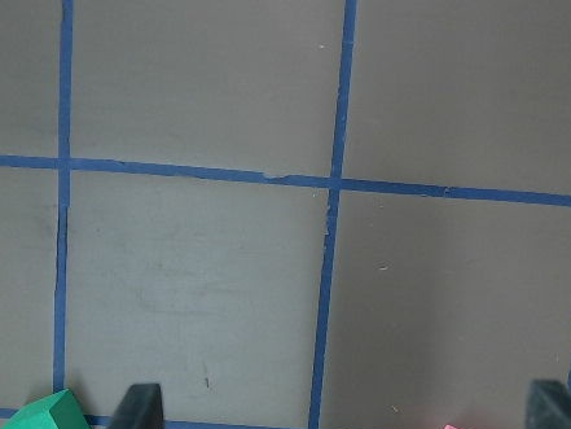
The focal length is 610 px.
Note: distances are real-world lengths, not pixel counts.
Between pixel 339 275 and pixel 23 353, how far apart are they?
298mm

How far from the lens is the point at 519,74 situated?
0.53 metres

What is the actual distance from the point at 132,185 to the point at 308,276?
0.575ft

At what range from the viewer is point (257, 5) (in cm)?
52.2

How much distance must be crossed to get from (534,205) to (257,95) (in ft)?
0.86

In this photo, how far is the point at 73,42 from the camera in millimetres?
527

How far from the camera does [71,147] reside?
53.6cm

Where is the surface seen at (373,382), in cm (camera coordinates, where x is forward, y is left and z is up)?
(55.3, -8.2, -15.6)

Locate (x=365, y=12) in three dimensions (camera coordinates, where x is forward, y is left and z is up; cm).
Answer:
(52.2, -6.8, 17.1)

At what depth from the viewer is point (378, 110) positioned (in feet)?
1.74

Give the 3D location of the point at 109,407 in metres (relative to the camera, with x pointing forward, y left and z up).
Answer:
(0.558, 0.164, -0.179)

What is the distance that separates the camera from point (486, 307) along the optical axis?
54.5 centimetres

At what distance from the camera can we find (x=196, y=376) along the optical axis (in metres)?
0.56

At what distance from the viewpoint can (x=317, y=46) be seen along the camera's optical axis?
0.53 meters

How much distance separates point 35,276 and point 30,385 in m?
0.10

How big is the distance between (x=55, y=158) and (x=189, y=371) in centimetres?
22.4

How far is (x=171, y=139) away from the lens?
53.4cm

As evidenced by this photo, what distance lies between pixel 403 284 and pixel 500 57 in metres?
0.21
